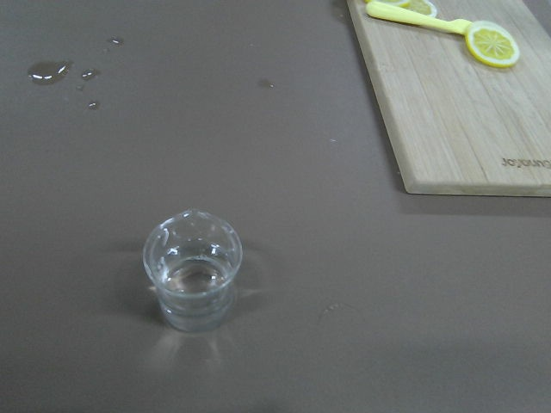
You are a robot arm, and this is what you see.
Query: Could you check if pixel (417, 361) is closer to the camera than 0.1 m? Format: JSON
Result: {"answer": false}
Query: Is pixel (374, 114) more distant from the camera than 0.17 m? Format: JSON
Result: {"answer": true}
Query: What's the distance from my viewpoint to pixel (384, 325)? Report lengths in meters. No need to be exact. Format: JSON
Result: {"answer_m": 0.26}
